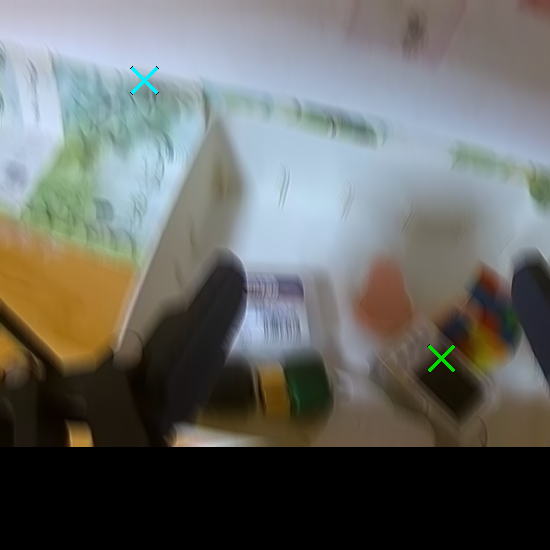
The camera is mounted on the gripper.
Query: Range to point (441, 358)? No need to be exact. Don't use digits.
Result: twenty-eight centimetres
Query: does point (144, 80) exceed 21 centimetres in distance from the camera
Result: yep
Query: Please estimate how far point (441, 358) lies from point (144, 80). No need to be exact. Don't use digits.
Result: thirty-one centimetres
